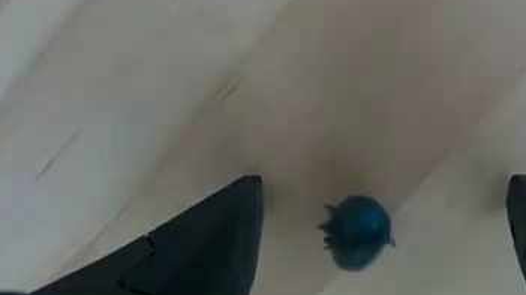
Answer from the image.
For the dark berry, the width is 0.016m.
